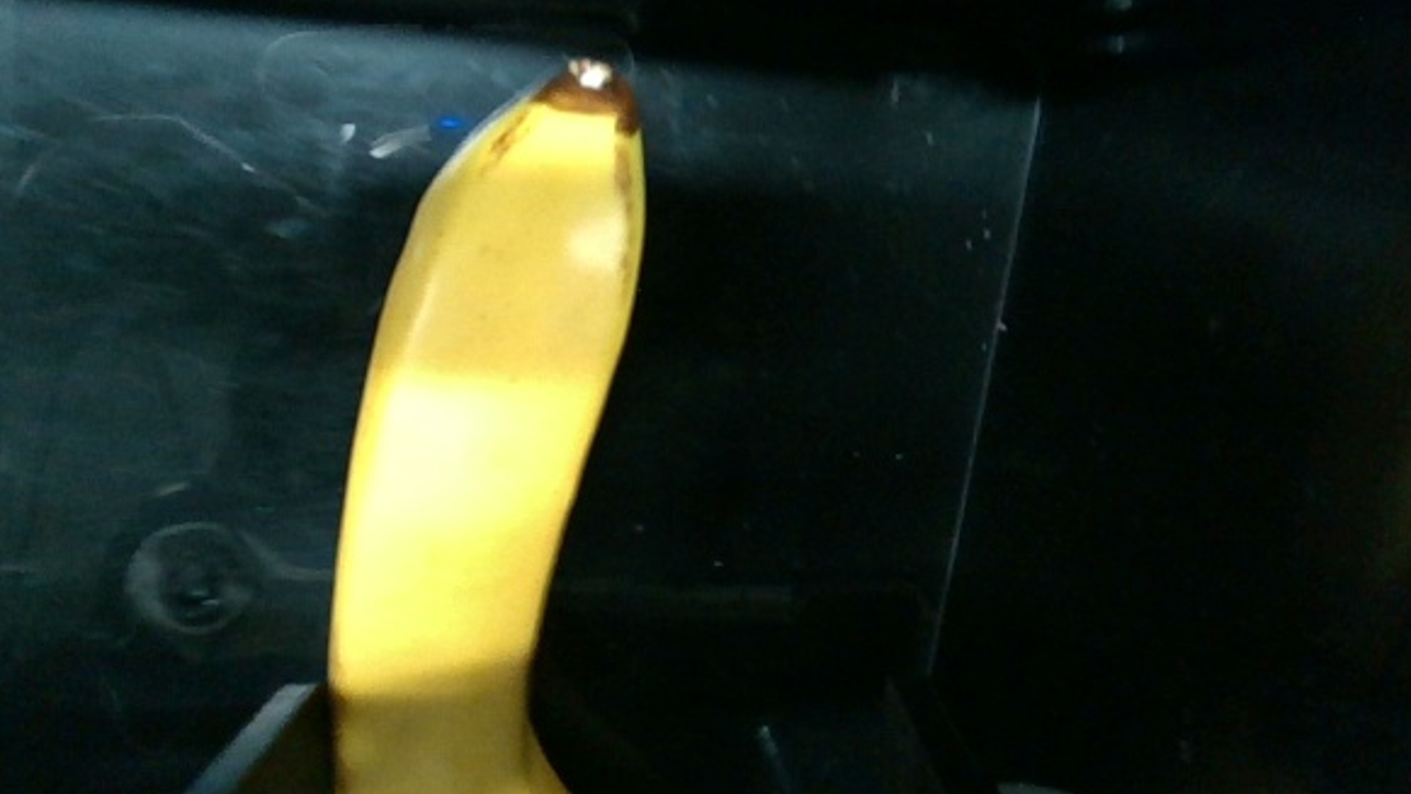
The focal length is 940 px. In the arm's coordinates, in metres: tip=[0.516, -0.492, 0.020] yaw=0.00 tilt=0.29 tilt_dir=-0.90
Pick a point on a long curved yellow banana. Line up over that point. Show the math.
Long curved yellow banana: at (516, 275)
Spot straight below the gripper: (596, 612)
Error right in the picture ≈ -0.011 m
Error up in the picture ≈ 0.078 m
Picture right, in the arm's axes = (cos(yaw), sin(yaw)) = (cos(0.00), sin(0.00)) = (1.000, 0.000)
Picture up, in the arm's axes = (-sin(yaw), cos(yaw)) = (0.000, 1.000)
Move = error right · picture right + error up · picture up = -0.011 · (1.000, 0.000) + 0.078 · (0.000, 1.000) = (-0.011, 0.078) m
Target = tip + move = (0.516, -0.492) + (-0.011, 0.078) = (0.505, -0.414) m
Length of the move = √((-0.011)² + 0.078²) = 0.079 m
Lined up already (within 0.02 m)? 0.079 ≥ 0.02, so no
